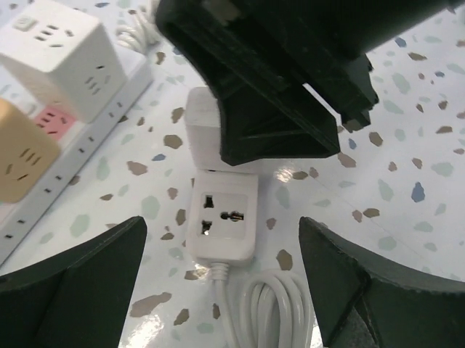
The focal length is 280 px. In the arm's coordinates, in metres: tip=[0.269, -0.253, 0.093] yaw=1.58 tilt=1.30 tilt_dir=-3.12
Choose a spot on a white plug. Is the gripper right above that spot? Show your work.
White plug: at (57, 48)
Where the gripper would land: (226, 244)
Offset right in the picture ≈ -0.115 m
Offset up in the picture ≈ 0.120 m
Picture right, in the arm's axes = (cos(yaw), sin(yaw)) = (cos(1.58), sin(1.58)) = (-0.009, 1.000)
Picture up, in the arm's axes = (-sin(yaw), cos(yaw)) = (-1.000, -0.009)
Move = offset right · picture right + offset up · picture up = -0.115 · (-0.009, 1.000) + 0.120 · (-1.000, -0.009) = (-0.119, -0.116) m
New position = tip + move = (0.269, -0.253) + (-0.119, -0.116) = (0.150, -0.369) m
Distance to move = √((-0.119)² + (-0.116)²) = 0.166 m
Lined up (within 0.02 m)? 0.166 ≥ 0.02, so no
